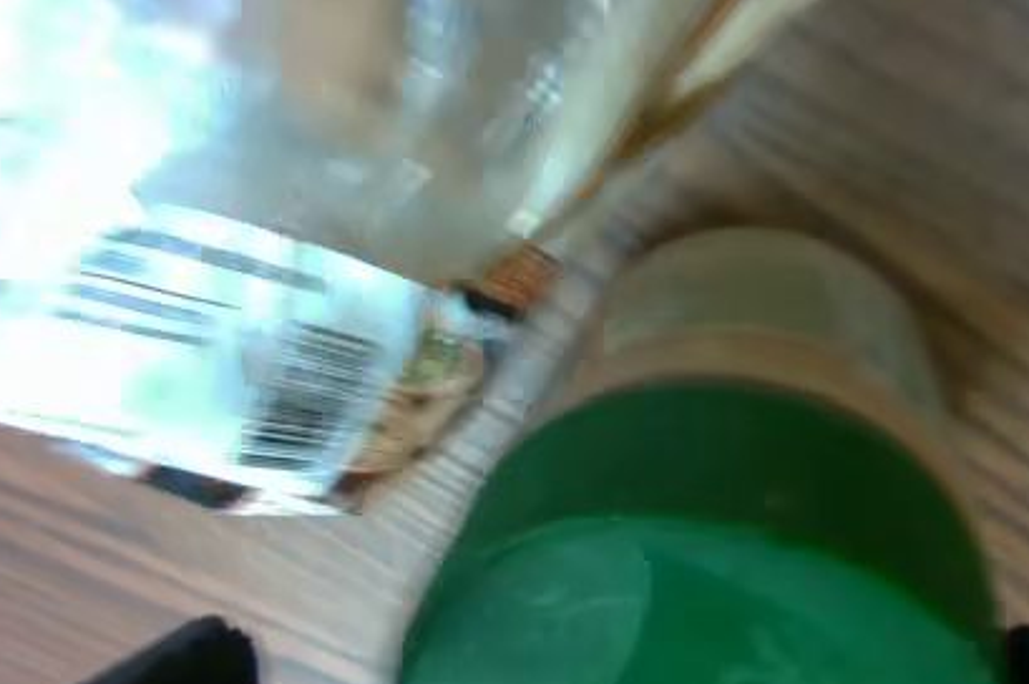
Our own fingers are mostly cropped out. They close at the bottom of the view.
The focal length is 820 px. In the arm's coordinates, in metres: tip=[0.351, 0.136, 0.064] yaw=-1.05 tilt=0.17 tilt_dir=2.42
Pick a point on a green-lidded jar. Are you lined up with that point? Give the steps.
Green-lidded jar: pixel (703, 647)
Where the gripper would land: (635, 666)
Gap right in the image ≈ 0.009 m
Gap up in the image ≈ 0.017 m
Image right, in the arm's axes = (cos(yaw), sin(yaw)) = (cos(-1.05), sin(-1.05)) = (0.498, -0.867)
Image up, in the arm's axes = (-sin(yaw), cos(yaw)) = (0.867, 0.498)
Move = gap right × image right + gap up × image up = 0.009 × (0.498, -0.867) + 0.017 × (0.867, 0.498) = (0.019, 0.001) m
Target = tip + move = (0.351, 0.136) + (0.019, 0.001) = (0.370, 0.137) m
Distance to move = √(0.019² + 0.001²) = 0.019 m
Lined up (within 0.02 m)? 0.019 < 0.02, so yes
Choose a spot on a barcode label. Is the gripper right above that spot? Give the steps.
Barcode label: pixel (318, 393)
Where the gripper would land: (635, 666)
Gap right in the image ≈ -0.052 m
Gap up in the image ≈ 0.016 m
Image right, in the arm's axes = (cos(yaw), sin(yaw)) = (cos(-1.05), sin(-1.05)) = (0.498, -0.867)
Image up, in the arm's axes = (-sin(yaw), cos(yaw)) = (0.867, 0.498)
Move = gap right × image right + gap up × image up = -0.052 × (0.498, -0.867) + 0.016 × (0.867, 0.498) = (-0.012, 0.053) m
Target = tip + move = (0.351, 0.136) + (-0.012, 0.053) = (0.339, 0.189) m
Distance to move = √((-0.012)² + 0.053²) = 0.054 m
Lined up (within 0.02 m)? 0.054 ≥ 0.02, so no
